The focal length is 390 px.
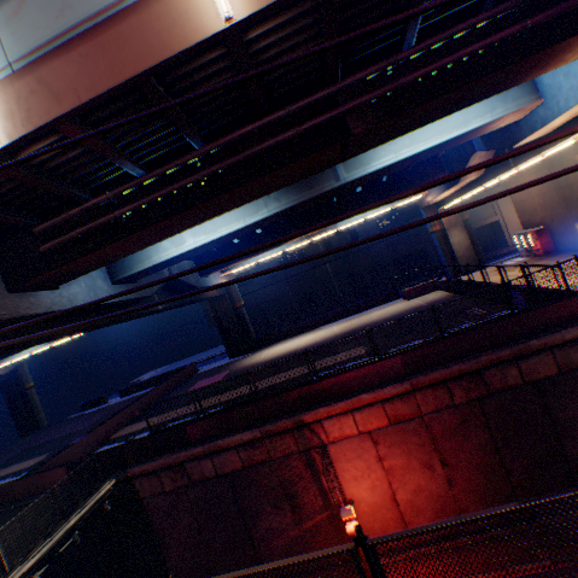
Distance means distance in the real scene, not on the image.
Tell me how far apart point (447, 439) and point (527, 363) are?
3.91 metres

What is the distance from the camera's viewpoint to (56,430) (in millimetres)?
34389

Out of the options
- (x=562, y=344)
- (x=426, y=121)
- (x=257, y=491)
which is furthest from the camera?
(x=257, y=491)

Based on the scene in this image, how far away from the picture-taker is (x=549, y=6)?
8933 millimetres

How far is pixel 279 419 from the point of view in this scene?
1509 cm

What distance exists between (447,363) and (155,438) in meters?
12.1

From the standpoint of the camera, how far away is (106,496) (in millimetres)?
16153

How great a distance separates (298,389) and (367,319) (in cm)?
1700

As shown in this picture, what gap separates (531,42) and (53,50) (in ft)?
32.6

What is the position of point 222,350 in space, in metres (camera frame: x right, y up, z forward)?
(-8.90, -8.23, 50.53)

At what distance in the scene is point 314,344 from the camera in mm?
28751

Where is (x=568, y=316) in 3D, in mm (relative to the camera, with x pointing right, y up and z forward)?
(9637, -988, 14044)

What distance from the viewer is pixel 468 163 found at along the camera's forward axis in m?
21.8

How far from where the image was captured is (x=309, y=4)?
276 inches

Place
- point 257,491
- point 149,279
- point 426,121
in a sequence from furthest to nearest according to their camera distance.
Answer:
1. point 149,279
2. point 257,491
3. point 426,121

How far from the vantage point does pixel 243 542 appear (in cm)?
1563

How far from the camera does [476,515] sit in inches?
154

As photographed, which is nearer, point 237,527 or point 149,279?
point 237,527

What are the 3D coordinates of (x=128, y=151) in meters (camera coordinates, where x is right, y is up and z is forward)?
(-3.87, 3.29, 9.06)

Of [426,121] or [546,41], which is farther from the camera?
[426,121]

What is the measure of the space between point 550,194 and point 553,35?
2188 centimetres

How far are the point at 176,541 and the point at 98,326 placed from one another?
9821mm

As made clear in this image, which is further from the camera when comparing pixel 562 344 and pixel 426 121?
pixel 562 344
